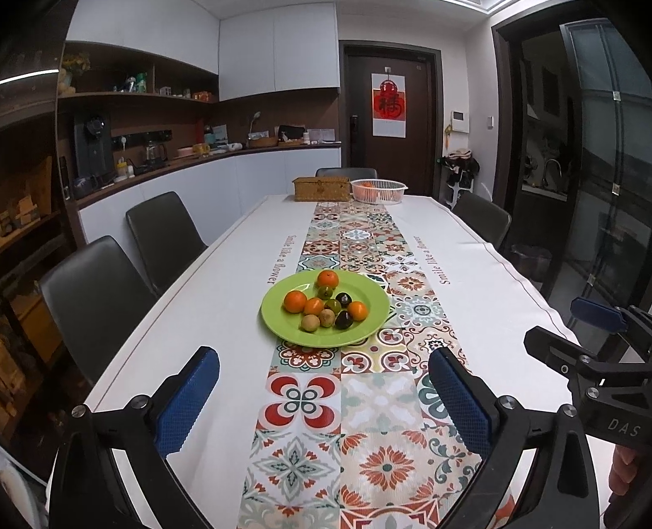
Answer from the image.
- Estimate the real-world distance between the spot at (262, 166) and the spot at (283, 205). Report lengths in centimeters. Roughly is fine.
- approx. 109 cm
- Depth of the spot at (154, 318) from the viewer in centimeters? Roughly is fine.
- approx. 42 cm
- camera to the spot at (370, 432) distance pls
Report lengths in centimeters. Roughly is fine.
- approx. 24 cm
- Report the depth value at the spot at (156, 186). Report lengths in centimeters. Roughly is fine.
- approx. 101 cm
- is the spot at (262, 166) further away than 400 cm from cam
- no
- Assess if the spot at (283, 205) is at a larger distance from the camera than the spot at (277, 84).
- no
